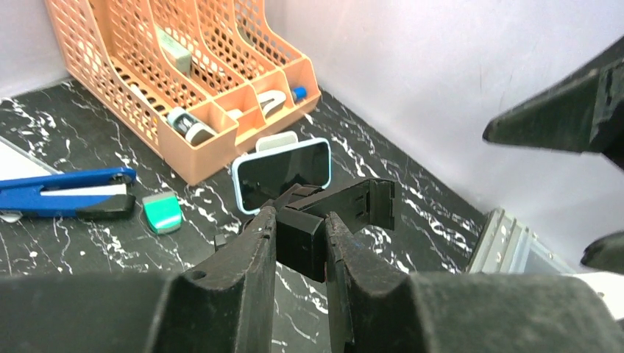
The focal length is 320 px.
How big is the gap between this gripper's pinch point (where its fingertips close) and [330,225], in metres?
0.031

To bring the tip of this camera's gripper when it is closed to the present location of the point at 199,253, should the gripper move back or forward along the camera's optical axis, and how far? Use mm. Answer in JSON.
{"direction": "forward", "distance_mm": 278}

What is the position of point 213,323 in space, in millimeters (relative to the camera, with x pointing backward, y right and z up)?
(-51, -15, -23)

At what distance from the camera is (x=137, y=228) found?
0.421 metres

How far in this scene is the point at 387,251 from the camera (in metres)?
0.525

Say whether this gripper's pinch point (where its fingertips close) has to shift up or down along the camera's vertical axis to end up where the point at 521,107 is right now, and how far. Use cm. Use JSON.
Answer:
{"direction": "up", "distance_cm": 5.6}

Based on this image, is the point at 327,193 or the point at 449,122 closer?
the point at 327,193

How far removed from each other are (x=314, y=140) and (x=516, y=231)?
49.0 cm

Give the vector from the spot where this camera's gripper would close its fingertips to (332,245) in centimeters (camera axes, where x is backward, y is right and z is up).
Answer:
(4.7, 1.1, -0.3)

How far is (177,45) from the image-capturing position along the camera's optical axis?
1.883ft

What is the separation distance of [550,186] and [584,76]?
53.3cm

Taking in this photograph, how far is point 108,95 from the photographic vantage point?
50.9 centimetres

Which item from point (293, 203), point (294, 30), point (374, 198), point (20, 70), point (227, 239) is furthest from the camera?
point (294, 30)

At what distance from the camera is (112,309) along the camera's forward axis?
0.103 feet

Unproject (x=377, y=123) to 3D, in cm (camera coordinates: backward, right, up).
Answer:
(-71.5, 15.9, 12.7)

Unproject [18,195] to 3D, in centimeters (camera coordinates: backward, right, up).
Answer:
(-37.2, -34.1, -1.9)

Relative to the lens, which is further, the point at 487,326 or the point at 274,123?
the point at 274,123

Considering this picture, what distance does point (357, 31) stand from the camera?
0.655m

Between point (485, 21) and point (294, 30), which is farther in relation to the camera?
point (294, 30)

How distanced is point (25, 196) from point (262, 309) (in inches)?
16.84

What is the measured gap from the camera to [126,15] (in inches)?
20.19

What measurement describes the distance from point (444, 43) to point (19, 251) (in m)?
0.697

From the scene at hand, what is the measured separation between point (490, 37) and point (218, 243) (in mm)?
544

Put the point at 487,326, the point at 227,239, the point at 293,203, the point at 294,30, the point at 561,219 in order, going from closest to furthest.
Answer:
the point at 487,326 → the point at 293,203 → the point at 227,239 → the point at 561,219 → the point at 294,30

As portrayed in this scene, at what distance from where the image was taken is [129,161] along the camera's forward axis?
47.6 centimetres

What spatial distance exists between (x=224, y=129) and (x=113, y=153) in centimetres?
16.8

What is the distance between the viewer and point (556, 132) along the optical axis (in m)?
0.174
